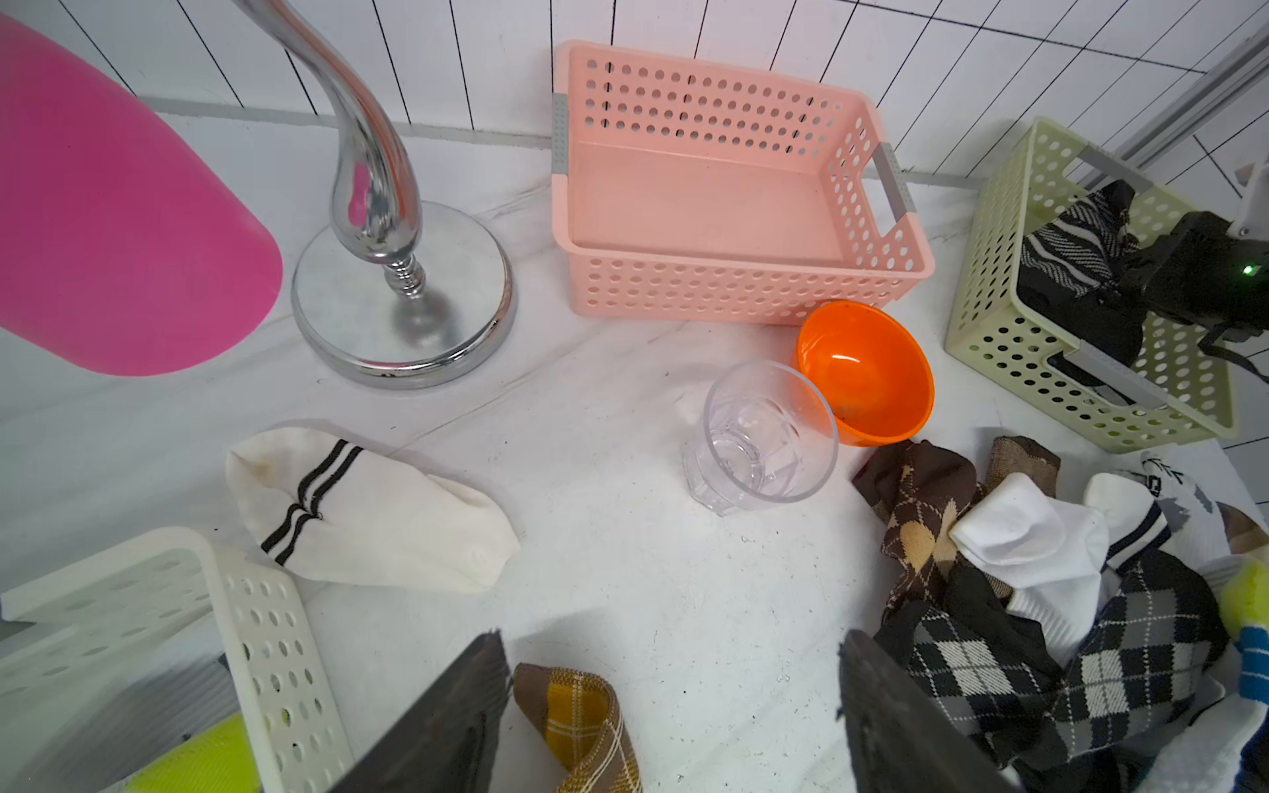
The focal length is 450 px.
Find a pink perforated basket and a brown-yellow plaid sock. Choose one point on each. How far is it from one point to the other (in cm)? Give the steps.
Pink perforated basket: pixel (720, 287), depth ≈ 33.6 cm
Brown-yellow plaid sock: pixel (583, 720), depth ≈ 23.1 cm
Offset in the image plane ≈ 25.0 cm
Depth offset = 33.6 − 23.1 = 10.5 cm
Straight-line distance = √(offset in the image plane² + depth offset²) = √(25.0² + 10.5²) = 27.1 cm
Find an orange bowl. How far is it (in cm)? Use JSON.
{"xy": [870, 375], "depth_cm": 36.9}
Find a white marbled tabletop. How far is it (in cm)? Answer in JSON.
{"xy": [652, 583], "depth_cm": 29.5}
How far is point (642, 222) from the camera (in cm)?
40.4
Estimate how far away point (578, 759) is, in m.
0.234
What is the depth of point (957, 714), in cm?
28.5
